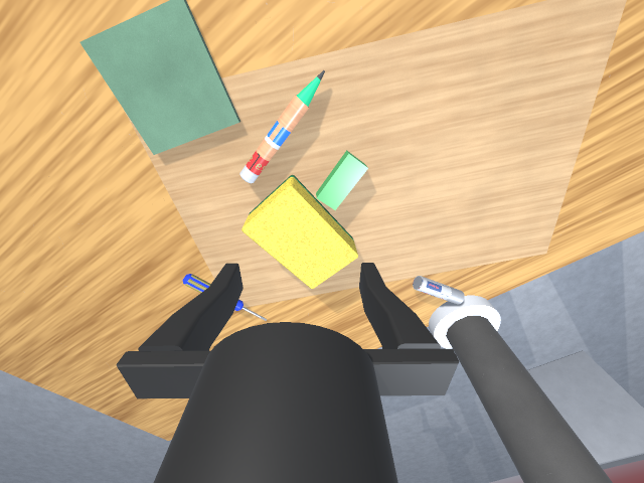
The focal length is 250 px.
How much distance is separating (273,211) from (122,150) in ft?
0.483

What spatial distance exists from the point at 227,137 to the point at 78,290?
27.1 cm

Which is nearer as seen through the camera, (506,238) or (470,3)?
(470,3)

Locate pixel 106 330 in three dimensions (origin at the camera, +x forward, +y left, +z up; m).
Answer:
(0.344, 0.291, -0.120)

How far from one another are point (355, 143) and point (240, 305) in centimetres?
22.9

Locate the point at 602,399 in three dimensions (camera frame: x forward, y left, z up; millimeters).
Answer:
(1586, -1743, -986)

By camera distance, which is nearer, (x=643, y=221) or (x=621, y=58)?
(x=621, y=58)

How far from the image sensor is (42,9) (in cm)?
17.9

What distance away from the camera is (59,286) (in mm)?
303

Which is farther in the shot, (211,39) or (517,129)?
(517,129)

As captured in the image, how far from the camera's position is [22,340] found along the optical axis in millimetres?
347

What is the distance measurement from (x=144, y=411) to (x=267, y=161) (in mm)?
508

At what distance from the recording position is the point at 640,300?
156.4 cm

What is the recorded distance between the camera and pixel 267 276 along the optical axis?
308 mm

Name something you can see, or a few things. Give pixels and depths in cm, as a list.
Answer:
- sponge (300, 233): 23.8 cm
- tile (163, 75): 19.7 cm
- marker (280, 131): 21.3 cm
- screwdriver (203, 284): 29.8 cm
- battery (438, 290): 30.9 cm
- block (341, 180): 23.6 cm

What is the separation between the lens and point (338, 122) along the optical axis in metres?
0.224

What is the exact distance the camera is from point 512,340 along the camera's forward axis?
171.2 centimetres

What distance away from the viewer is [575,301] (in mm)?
1543
